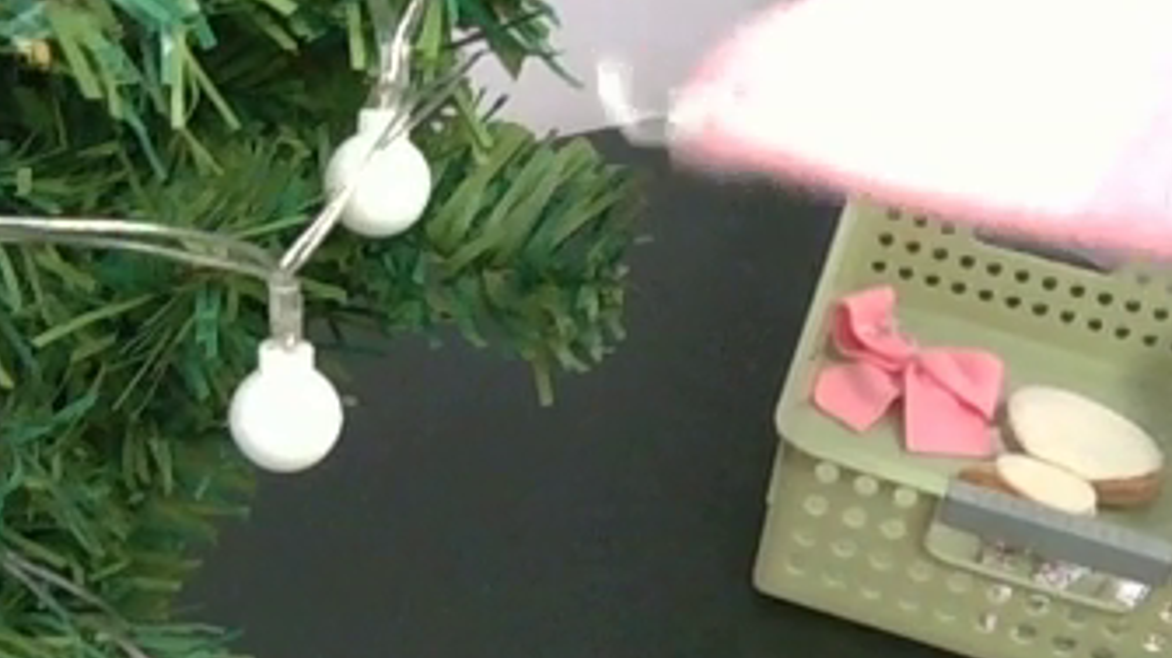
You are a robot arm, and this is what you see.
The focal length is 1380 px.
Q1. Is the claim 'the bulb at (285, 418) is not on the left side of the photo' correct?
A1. no

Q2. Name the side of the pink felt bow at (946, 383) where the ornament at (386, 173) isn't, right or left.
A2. right

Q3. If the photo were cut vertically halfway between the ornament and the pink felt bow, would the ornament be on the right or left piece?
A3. left

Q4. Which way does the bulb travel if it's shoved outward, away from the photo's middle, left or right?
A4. left

